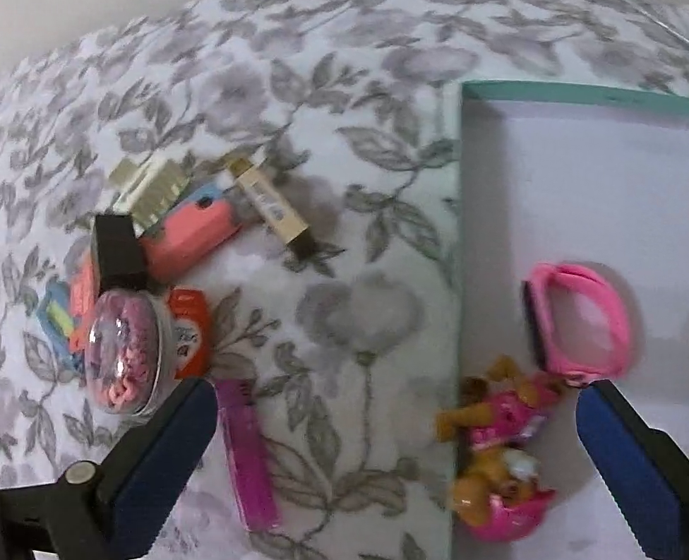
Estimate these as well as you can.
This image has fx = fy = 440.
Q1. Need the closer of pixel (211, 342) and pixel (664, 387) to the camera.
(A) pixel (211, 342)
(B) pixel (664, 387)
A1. (B)

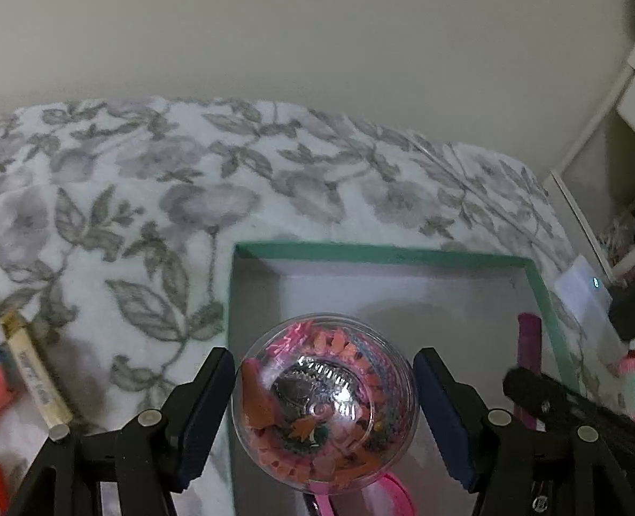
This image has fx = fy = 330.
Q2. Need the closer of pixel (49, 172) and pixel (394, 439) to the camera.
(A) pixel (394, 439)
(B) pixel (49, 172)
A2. (A)

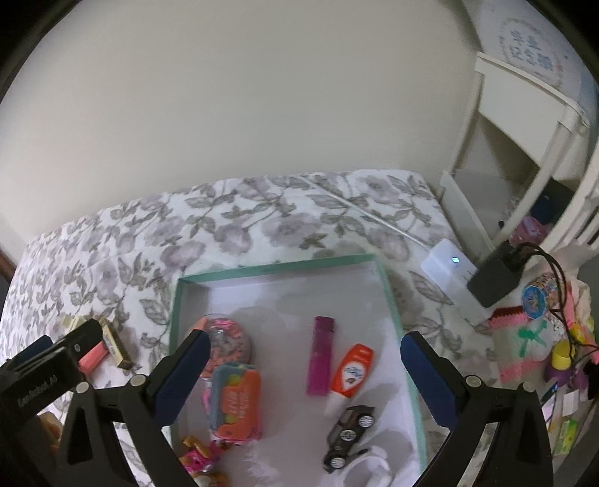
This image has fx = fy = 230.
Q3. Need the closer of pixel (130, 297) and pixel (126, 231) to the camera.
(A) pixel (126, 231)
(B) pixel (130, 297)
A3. (B)

